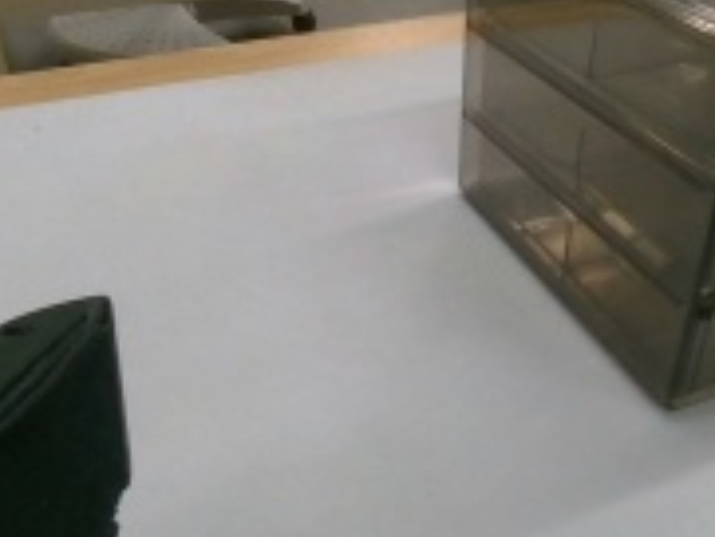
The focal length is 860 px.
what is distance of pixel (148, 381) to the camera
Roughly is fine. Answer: 25 centimetres
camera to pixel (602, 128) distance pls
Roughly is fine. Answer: 23 centimetres
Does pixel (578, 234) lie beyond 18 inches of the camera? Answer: Nope
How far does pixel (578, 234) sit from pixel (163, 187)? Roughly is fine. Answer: 17 centimetres
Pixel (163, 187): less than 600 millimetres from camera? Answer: Yep
